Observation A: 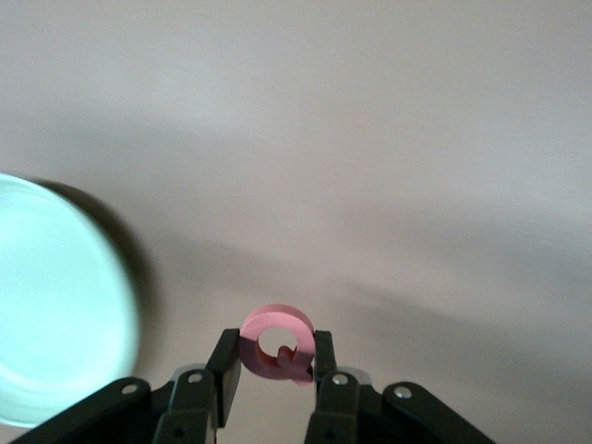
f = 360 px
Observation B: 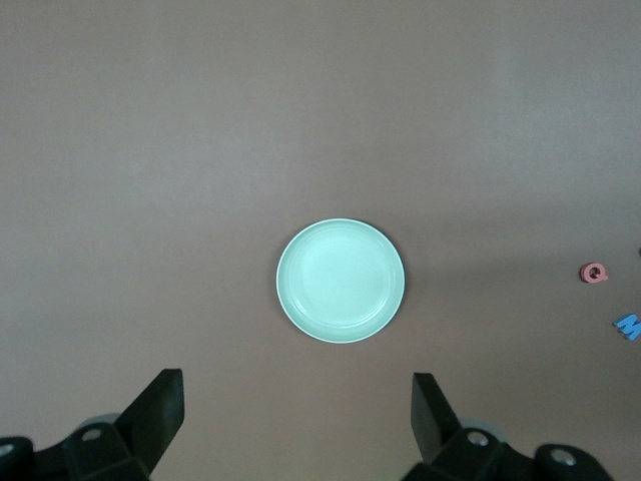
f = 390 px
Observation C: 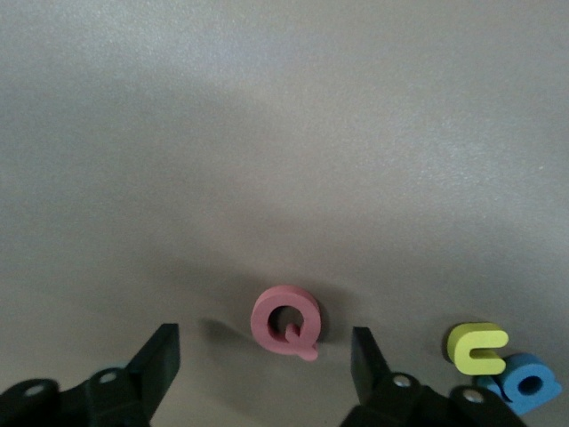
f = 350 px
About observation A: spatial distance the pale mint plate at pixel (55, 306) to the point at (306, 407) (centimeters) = 21.5
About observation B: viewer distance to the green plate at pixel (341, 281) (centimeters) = 62.9
